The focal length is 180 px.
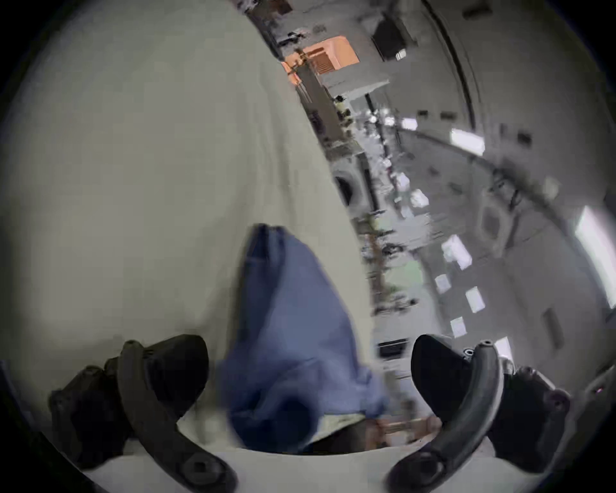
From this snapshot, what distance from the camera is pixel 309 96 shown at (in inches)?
42.43

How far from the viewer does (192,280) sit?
94mm

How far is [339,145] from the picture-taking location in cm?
132.5

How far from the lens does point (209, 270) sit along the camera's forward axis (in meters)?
0.108

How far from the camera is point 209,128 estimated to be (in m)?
0.124
